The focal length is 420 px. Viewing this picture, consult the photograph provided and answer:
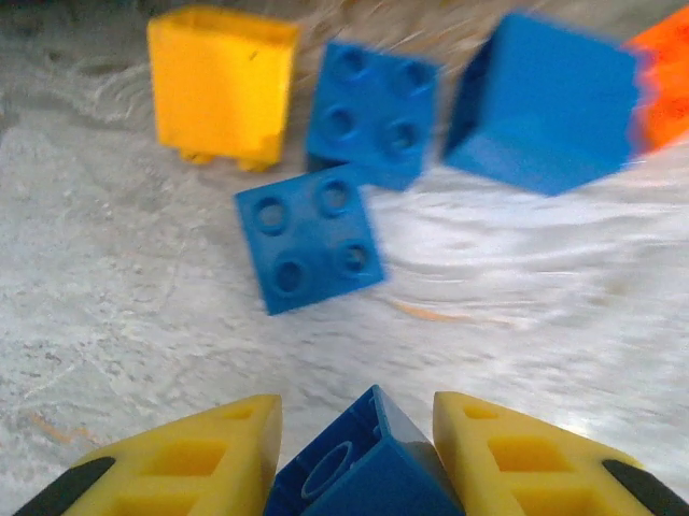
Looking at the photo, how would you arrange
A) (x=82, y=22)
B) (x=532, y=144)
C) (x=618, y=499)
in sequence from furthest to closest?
(x=82, y=22) → (x=532, y=144) → (x=618, y=499)

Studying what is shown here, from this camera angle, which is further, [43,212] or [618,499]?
[43,212]

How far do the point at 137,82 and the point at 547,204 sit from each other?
0.425 ft

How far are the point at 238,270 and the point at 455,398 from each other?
69 mm

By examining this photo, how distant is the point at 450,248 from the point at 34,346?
12.0 centimetres

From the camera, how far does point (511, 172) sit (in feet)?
0.398

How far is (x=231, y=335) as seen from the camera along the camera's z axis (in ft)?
0.390

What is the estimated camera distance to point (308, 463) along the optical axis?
0.078 m

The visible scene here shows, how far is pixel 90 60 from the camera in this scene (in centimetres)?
12.0

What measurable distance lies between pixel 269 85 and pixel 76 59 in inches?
2.56

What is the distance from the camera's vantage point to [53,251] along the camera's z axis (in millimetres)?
115

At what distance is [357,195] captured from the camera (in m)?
0.105

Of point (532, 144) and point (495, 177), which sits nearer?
point (532, 144)

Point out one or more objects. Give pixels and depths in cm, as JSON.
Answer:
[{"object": "blue lego", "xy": [366, 468], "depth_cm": 6.6}, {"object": "blue brick", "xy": [312, 235], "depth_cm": 10.3}]

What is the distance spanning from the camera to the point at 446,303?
0.416ft

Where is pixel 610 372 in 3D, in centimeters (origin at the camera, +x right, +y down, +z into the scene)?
(8.2, 3.6, 13.1)

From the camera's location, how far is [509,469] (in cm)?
7.1

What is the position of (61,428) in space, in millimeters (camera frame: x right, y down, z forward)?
(-77, 45, 112)
